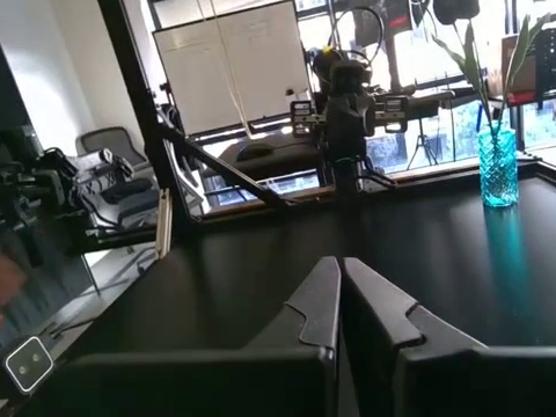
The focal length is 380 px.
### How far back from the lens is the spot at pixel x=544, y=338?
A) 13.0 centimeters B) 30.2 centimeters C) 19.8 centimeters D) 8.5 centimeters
B

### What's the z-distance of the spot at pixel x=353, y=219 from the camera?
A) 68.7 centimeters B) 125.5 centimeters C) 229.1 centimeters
A

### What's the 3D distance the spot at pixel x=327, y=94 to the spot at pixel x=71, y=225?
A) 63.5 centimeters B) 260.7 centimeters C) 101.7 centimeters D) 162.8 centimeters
A

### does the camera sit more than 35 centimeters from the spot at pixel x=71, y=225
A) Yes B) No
A

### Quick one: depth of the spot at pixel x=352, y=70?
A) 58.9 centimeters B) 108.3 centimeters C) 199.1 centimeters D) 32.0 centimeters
A

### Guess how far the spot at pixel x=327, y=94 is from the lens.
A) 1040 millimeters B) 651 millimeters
B

